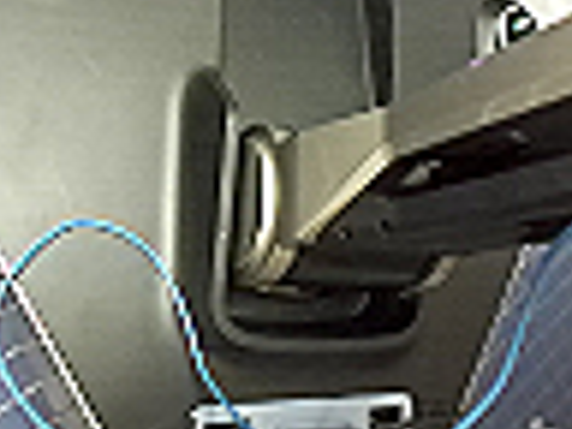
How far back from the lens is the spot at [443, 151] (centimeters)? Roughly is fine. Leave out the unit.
28

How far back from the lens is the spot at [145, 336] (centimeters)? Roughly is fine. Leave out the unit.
39

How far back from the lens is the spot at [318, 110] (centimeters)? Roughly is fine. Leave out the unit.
54

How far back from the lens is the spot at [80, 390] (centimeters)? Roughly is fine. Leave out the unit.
36

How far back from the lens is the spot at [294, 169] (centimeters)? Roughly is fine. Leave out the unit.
35

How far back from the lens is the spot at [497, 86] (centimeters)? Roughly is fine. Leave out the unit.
24

